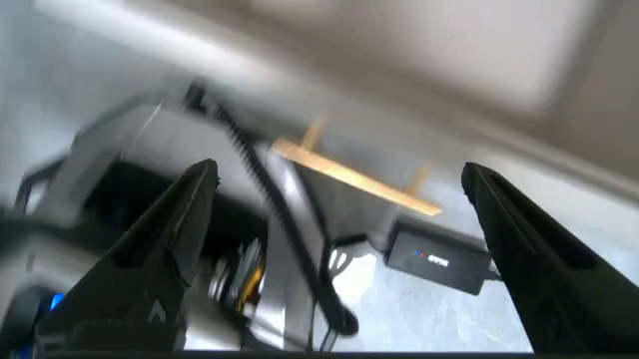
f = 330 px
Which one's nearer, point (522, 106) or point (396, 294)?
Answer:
point (522, 106)
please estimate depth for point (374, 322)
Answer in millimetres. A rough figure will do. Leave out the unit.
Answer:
684
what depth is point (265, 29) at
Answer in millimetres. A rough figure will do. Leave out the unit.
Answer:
345
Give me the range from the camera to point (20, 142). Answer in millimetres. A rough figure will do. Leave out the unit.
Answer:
808
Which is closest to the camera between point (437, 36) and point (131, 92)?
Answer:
point (437, 36)
